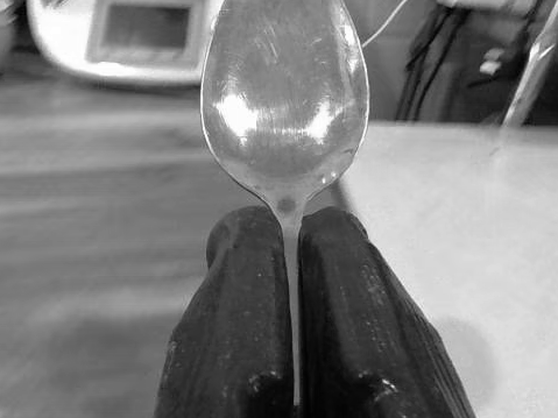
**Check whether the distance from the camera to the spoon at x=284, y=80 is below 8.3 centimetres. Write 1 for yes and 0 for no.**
0

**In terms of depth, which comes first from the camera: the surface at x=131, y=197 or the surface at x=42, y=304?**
surface at x=42, y=304

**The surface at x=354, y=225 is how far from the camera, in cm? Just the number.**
9.3

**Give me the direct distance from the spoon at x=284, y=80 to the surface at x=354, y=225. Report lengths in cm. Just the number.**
4.3

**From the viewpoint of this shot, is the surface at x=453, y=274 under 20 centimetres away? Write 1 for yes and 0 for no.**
0

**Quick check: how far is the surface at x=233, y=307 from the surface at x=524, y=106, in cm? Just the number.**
49.0

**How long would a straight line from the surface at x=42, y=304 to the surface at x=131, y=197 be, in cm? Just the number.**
10.7

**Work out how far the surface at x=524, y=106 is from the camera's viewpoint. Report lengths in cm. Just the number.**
47.3

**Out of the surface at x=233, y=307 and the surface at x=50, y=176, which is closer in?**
surface at x=233, y=307

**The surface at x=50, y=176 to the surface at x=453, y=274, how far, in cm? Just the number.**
26.3

